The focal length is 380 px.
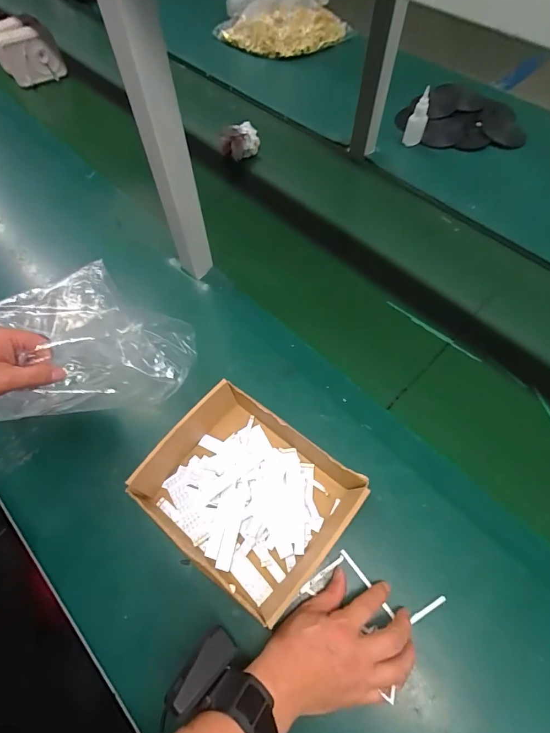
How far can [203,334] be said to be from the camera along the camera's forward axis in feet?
1.929

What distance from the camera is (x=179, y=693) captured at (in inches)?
12.83

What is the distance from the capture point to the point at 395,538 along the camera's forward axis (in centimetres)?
44.7

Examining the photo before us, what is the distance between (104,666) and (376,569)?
31.0 centimetres

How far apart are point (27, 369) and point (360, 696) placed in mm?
470

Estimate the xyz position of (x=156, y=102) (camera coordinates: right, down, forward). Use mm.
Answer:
(-121, -268, 382)

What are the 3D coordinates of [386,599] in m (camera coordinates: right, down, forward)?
(0.122, 0.256, 0.413)

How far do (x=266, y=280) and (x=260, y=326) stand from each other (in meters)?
0.133

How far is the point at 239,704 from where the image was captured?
1.054ft

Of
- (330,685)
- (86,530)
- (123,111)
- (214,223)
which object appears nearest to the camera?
(330,685)

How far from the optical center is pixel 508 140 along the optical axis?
0.761 meters

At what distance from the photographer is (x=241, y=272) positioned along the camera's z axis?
0.695 meters

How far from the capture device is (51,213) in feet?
3.955

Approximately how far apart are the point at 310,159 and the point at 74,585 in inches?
35.12

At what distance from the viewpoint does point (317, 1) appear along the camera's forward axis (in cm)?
91.2

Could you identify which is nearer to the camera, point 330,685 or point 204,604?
point 330,685

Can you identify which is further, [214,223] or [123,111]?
[123,111]

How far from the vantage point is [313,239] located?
0.697 meters

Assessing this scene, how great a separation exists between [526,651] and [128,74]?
0.713m

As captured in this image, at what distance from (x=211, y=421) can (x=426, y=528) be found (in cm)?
29.8

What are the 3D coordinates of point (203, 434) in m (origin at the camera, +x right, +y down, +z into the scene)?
(-0.096, 0.092, 0.502)

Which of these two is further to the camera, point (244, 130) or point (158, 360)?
point (244, 130)

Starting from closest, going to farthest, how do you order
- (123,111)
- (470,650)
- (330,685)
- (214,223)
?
(330,685)
(470,650)
(214,223)
(123,111)
